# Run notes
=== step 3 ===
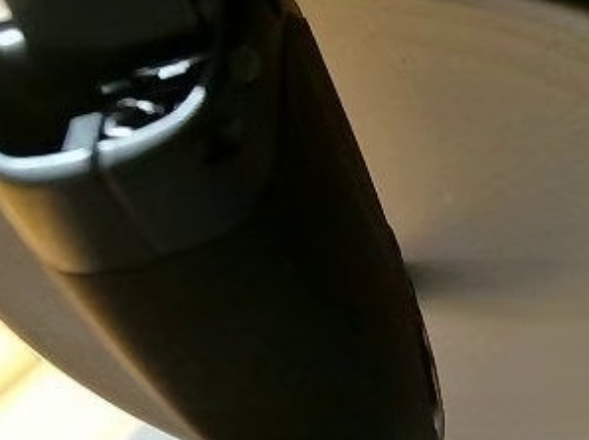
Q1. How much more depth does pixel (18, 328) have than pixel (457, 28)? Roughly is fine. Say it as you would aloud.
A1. Ten centimetres.

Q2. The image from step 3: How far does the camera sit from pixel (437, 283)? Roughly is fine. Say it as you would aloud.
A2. Fifteen centimetres.

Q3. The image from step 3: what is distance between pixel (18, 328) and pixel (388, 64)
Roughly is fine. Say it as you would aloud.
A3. Fourteen centimetres.

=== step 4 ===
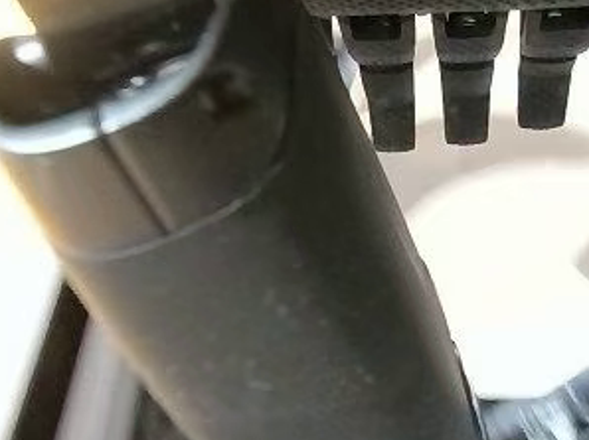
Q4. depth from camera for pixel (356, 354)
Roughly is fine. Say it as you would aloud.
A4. Seven centimetres.

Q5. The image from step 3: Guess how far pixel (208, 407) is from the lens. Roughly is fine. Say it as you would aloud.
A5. Eight centimetres.

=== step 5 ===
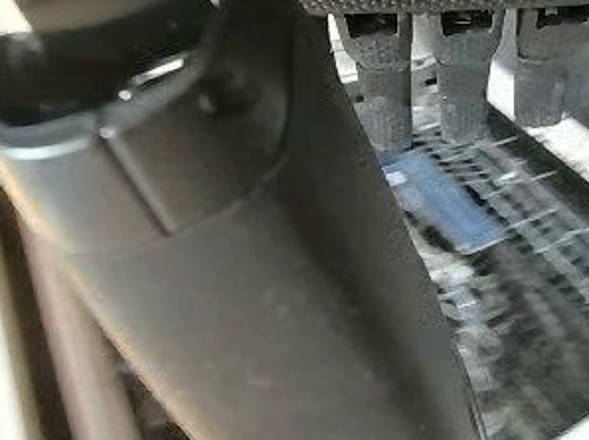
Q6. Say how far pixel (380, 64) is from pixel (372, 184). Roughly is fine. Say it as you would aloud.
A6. Eight centimetres.

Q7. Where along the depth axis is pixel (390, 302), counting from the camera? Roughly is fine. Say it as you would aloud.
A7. Seven centimetres.

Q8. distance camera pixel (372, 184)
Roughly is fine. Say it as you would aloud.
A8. Seven centimetres.

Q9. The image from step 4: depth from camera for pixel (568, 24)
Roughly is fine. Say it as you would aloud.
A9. Twelve centimetres.

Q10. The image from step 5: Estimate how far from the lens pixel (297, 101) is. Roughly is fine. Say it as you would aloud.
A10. Six centimetres.

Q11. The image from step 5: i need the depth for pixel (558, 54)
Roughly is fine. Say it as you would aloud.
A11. Thirteen centimetres.

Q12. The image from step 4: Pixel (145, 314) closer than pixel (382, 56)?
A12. Yes.

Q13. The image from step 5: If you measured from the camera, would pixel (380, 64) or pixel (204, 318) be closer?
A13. Pixel (204, 318).

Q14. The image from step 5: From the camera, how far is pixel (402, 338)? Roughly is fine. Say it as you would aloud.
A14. Seven centimetres.

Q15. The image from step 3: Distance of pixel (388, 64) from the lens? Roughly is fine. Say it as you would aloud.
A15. Ten centimetres.

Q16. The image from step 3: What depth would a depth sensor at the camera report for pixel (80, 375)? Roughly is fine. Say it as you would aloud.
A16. Twenty-one centimetres.

